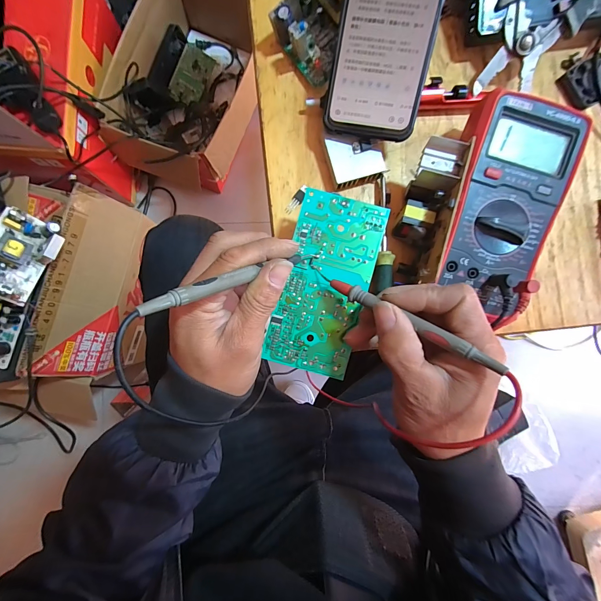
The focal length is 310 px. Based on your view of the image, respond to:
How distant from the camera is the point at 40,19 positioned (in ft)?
1.943

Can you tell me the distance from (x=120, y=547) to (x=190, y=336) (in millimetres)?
165

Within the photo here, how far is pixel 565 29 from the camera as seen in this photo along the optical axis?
0.297 meters

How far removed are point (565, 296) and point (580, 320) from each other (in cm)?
2.7

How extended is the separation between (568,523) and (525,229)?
96.9 centimetres

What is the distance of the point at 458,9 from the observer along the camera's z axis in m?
0.326

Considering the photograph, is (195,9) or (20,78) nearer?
(20,78)

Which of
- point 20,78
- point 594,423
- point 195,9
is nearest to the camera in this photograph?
point 20,78

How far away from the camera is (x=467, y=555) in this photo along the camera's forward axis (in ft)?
0.753

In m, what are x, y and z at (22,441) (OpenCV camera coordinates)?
(-0.748, 0.380, 0.792)

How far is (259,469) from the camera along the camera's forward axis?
0.374 metres

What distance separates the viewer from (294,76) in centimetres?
31.8

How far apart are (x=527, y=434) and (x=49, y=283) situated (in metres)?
1.082

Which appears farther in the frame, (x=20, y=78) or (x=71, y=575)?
(x=20, y=78)

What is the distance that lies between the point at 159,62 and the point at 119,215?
19.37 inches

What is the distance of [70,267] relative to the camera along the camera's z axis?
48.1 cm

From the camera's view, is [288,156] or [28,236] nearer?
[288,156]

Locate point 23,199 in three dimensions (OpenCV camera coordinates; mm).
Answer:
(-480, -173, 535)

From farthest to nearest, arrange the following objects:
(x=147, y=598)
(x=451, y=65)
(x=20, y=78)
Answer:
(x=20, y=78), (x=451, y=65), (x=147, y=598)

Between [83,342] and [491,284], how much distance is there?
1.953 ft

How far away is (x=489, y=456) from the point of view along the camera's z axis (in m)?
0.226

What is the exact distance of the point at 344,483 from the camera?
38.6cm

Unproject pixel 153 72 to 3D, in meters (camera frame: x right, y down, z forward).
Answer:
(-0.352, -0.539, 0.766)
